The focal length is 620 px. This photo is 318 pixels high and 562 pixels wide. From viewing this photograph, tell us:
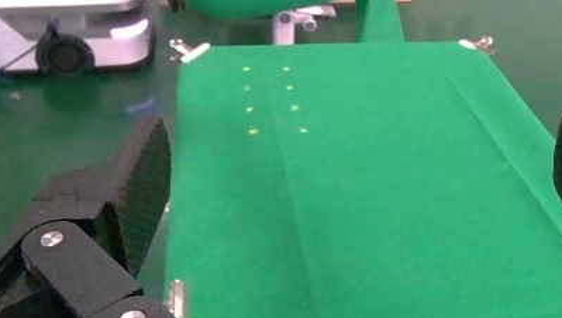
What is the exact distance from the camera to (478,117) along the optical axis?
925 mm

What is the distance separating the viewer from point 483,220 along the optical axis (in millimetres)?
762

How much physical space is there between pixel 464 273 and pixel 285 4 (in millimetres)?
948

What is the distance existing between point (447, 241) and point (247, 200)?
25.5 centimetres

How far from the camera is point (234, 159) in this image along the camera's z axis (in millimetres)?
870

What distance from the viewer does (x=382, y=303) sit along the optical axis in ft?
2.22

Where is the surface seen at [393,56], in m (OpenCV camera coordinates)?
(0.202, -0.182, 1.076)

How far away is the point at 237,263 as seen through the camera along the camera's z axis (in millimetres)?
725

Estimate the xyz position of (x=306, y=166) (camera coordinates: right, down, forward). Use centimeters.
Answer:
(3.6, 0.9, 85.6)

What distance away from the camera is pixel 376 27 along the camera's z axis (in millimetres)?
1462

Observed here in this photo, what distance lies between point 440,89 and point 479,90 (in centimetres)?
6.6

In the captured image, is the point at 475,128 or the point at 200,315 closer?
the point at 200,315

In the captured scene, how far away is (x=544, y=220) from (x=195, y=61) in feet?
2.08

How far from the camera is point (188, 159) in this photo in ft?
2.86

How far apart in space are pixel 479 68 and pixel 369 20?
0.49 metres

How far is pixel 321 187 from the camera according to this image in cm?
82.1

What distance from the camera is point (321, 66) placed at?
1063 mm

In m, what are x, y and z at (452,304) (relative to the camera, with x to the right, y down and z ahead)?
(0.187, 0.157, 0.671)

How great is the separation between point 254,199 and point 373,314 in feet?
0.74
